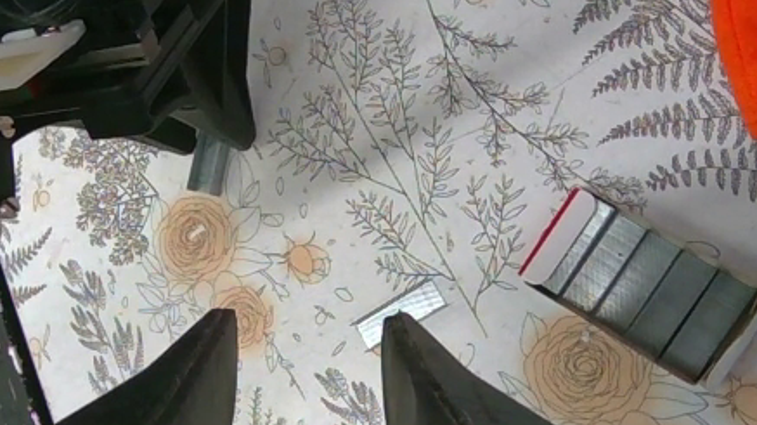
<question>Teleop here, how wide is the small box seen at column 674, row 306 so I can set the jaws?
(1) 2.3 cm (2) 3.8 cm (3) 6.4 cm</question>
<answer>2</answer>
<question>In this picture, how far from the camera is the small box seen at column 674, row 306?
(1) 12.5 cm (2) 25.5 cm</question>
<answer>2</answer>
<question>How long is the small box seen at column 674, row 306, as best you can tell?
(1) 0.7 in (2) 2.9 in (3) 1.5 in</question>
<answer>2</answer>
